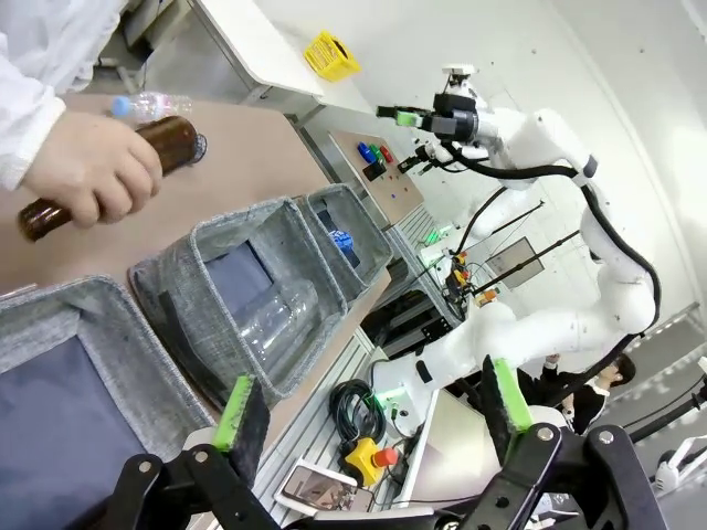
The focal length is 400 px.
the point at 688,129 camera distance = 1.834 m.
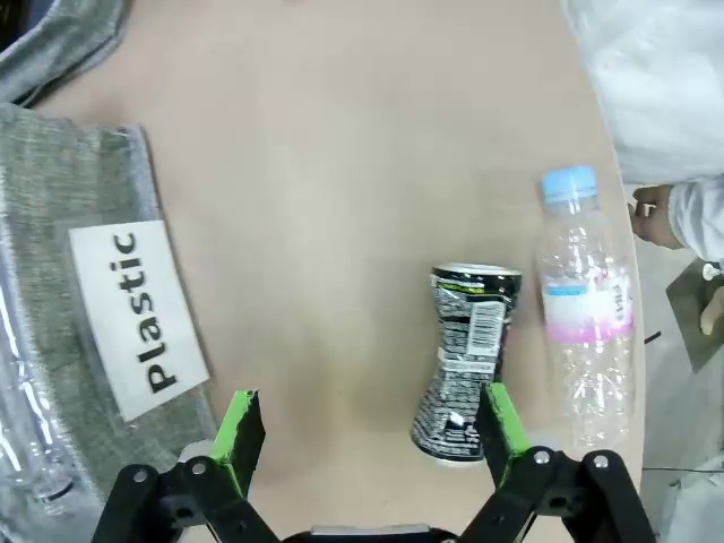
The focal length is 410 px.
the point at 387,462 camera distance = 0.256 m.
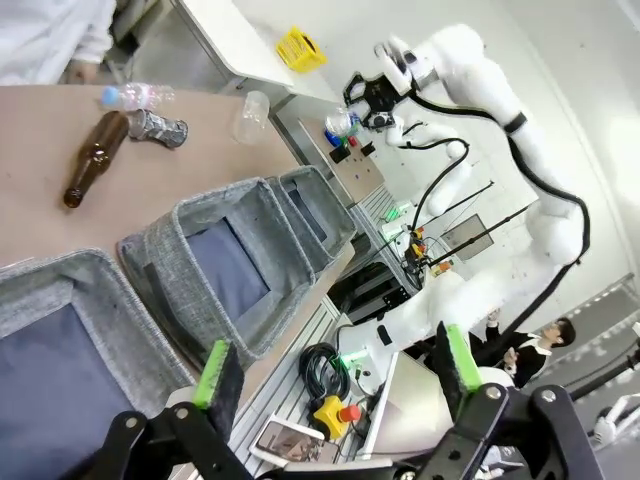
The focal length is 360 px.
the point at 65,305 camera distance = 0.332 m.
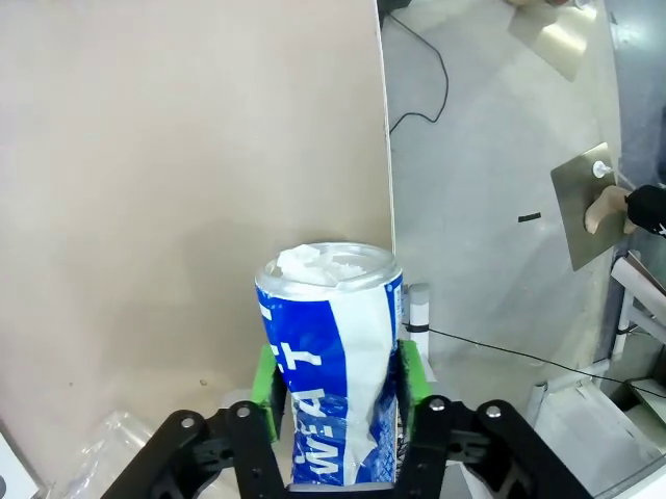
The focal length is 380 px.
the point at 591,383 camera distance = 1.314 m.
